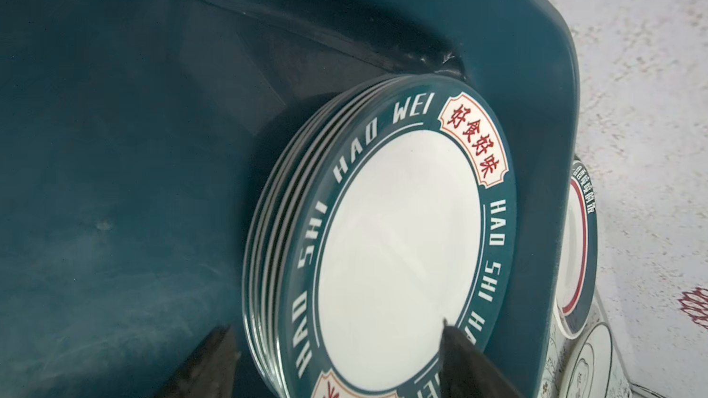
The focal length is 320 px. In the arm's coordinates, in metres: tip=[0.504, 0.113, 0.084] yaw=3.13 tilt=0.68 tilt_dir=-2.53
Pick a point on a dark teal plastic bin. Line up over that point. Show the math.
Dark teal plastic bin: at (139, 25)
Spot straight below the gripper: (296, 309)
Offset right in the image ≈ -0.041 m
Offset up in the image ≈ 0.099 m
Image right, in the arm's axes = (cos(yaw), sin(yaw)) = (cos(3.13), sin(3.13)) = (-1.000, 0.012)
Image up, in the arm's axes = (-sin(yaw), cos(yaw)) = (-0.012, -1.000)
Move = offset right * image right + offset up * image up = -0.041 * (-1.000, 0.012) + 0.099 * (-0.012, -1.000) = (0.040, -0.099) m
Goal = tip + move = (0.504, 0.113) + (0.040, -0.099) = (0.544, 0.014) m
Length of the move = sqrt(0.040^2 + (-0.099)^2) = 0.107 m
Already lined up (within 0.02 m)? 0.107 >= 0.02, so no
